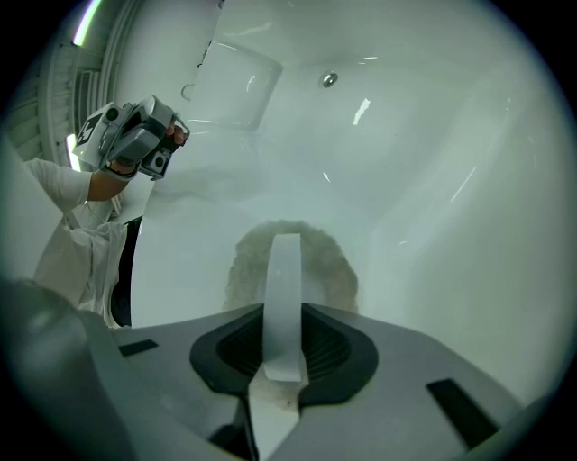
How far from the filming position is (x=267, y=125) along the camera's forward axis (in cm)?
67.0

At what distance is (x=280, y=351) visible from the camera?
0.072 m

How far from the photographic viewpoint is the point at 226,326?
0.209ft

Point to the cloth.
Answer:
(329,271)

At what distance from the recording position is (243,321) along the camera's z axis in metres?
0.069

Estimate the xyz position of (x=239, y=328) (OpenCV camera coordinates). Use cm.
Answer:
(-2.7, 5.1, 6.4)

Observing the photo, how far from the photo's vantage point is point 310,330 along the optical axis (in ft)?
0.262

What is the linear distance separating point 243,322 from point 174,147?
0.277 metres

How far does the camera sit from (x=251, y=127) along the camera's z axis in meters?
0.726

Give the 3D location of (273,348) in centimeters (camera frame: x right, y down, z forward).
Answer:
(-1.0, 7.2, 7.3)

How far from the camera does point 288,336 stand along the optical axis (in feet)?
0.254

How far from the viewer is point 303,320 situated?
0.087 metres
